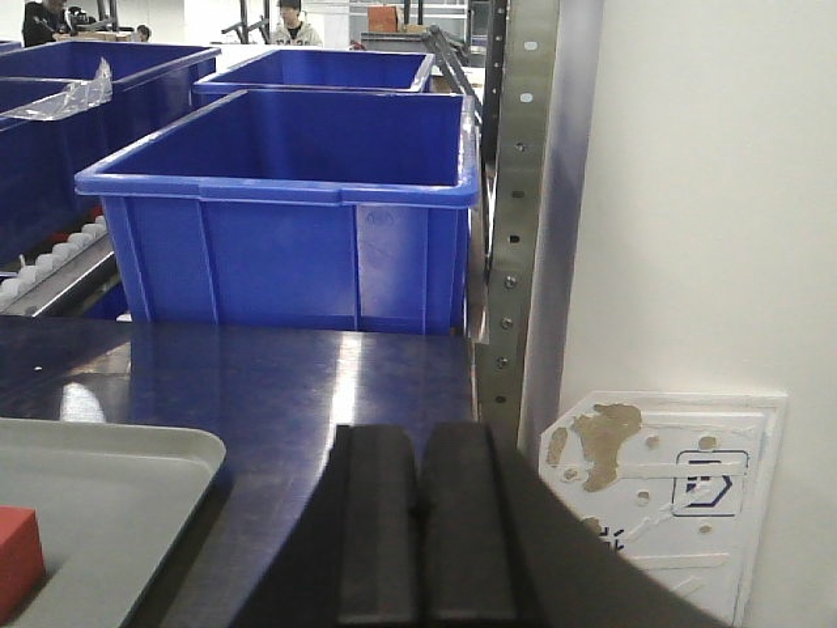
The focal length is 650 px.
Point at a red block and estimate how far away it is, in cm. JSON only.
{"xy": [21, 556], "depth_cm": 27.8}
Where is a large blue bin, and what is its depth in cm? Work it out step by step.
Position in the image: (292, 208)
Edges: (104, 204), (469, 214)
Apparent size = √((469 - 104)² + (214 - 204)²) = 365 px
Physical size ≈ 31.5 cm
Depth = focal length · physical size / apparent size = 650 · 31.5 / 365 = 56.1 cm
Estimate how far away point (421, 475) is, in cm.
9.9
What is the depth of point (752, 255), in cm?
75.9
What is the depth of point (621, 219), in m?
0.753
